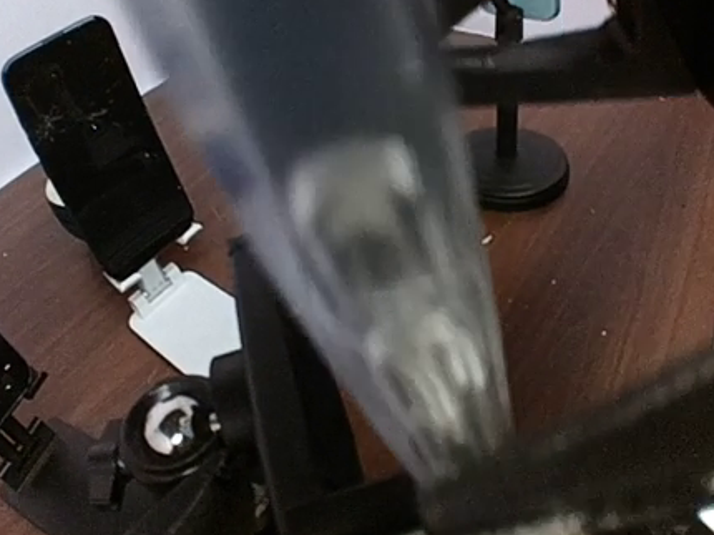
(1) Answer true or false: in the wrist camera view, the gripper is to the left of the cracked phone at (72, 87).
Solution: False
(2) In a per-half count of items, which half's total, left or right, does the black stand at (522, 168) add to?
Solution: Right
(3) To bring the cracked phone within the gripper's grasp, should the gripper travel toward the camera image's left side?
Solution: Yes
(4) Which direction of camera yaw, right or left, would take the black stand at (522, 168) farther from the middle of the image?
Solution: Left
